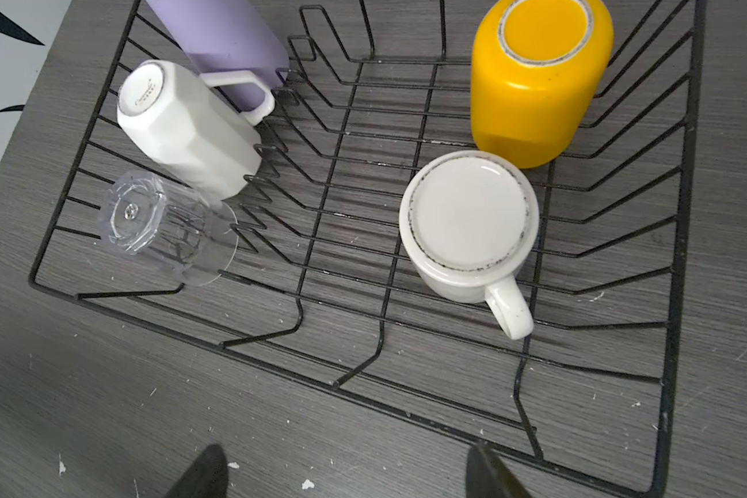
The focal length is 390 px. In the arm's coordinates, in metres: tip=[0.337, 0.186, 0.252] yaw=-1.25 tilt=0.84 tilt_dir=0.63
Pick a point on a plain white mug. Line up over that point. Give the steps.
Plain white mug: pixel (471, 201)
Spot straight below the gripper: (430, 419)
Offset right in the image: about 0.031 m
Offset up in the image: about 0.115 m
Image right, in the arm's axes = (cos(yaw), sin(yaw)) = (cos(-1.25), sin(-1.25)) = (0.315, -0.949)
Image up, in the arm's axes = (-sin(yaw), cos(yaw)) = (0.949, 0.315)
Move = offset right * image right + offset up * image up = 0.031 * (0.315, -0.949) + 0.115 * (0.949, 0.315) = (0.119, 0.007) m
New position = tip + move = (0.337, 0.186) + (0.119, 0.007) = (0.456, 0.193) m
Length of the move = sqrt(0.119^2 + 0.007^2) = 0.119 m
Already lined up (within 0.02 m)? 0.119 >= 0.02, so no
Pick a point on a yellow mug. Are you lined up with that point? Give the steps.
Yellow mug: pixel (543, 42)
Spot straight below the gripper: (430, 419)
Offset right in the image: about 0.080 m
Offset up in the image: about 0.196 m
Image right, in the arm's axes = (cos(yaw), sin(yaw)) = (cos(-1.25), sin(-1.25)) = (0.315, -0.949)
Image up, in the arm's axes = (-sin(yaw), cos(yaw)) = (0.949, 0.315)
Move = offset right * image right + offset up * image up = 0.080 * (0.315, -0.949) + 0.196 * (0.949, 0.315) = (0.211, -0.014) m
New position = tip + move = (0.337, 0.186) + (0.211, -0.014) = (0.548, 0.172) m
Length of the move = sqrt(0.211^2 + (-0.014)^2) = 0.211 m
Lined up (within 0.02 m)? 0.211 >= 0.02, so no
